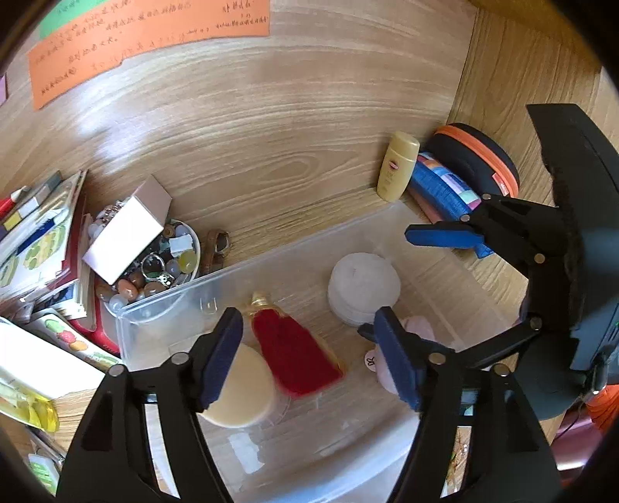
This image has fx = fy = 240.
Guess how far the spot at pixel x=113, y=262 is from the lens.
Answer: 13.1 cm.
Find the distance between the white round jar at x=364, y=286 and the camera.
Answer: It's about 20.2 cm away.
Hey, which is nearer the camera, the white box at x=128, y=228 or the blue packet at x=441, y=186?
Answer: The white box, I think.
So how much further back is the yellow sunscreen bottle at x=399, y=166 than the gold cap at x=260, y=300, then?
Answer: Estimated 8.6 cm.
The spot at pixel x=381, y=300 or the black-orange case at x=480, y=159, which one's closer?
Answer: Closer: the spot at pixel x=381, y=300
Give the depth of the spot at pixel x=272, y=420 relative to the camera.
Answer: About 15.3 cm from the camera.
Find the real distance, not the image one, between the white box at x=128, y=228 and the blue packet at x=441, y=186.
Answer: Just about 33.5 cm.
